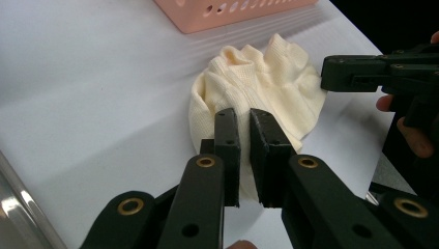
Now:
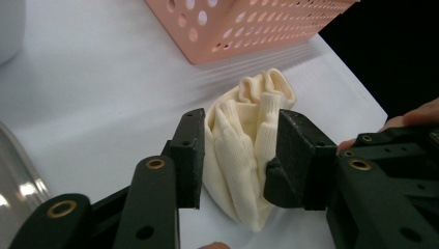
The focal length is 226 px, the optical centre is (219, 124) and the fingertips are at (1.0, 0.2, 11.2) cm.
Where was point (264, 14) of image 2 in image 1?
out of view
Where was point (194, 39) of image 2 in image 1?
[181, 4]
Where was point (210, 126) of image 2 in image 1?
[202, 94]
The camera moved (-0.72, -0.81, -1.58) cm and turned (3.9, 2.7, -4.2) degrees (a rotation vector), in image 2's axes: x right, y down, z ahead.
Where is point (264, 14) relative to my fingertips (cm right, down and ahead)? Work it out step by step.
Same point in image 1: out of view, so can't triangulate
Depth ~ 17.4 cm
Right of the camera = (x - centre x) * depth / focal length = (264 - 219) * 17.4 / 226 = 3.5 cm
Down from the camera = (y - centre y) * depth / focal length = (14 - 124) * 17.4 / 226 = -8.5 cm
From the fingertips = (right, down, depth) - fingertips = (3.5, -8.5, 17.4) - (1.0, 0.2, 11.2) = (2.5, -8.7, 6.2) cm
Would the fingertips close on that exact spot? no
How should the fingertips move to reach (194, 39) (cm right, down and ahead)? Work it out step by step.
Same point in image 1: (181, 4)
Lens distortion: small
Corrected for the turn = (181, 4) rotated by (-3.9, -2.7, 4.2) degrees = (180, 19)
Shift in y = 19 - 39 = -20 px
Pixels from centre = 19 - 124 = -105 px
Depth = (focal length * move down - pixels from centre * move ahead) / shift = (226 * (-0.81) - (-105) * (-1.58)) / (-20) = (-183.06 - 165.9) / (-20) = -348.96 / (-20) = 17.4 cm
Right of the camera = (x - centre x) * depth / focal length = (194 - 219) * 17.4 / 226 = -1.9 cm
Down from the camera = (y - centre y) * depth / focal length = (39 - 124) * 17.4 / 226 = -6.5 cm
From the fingertips = (right, down, depth) - fingertips = (-1.9, -6.5, 17.4) - (1.0, 0.2, 11.2) = (-2.9, -6.7, 6.2) cm
Would the fingertips close on that exact spot? no
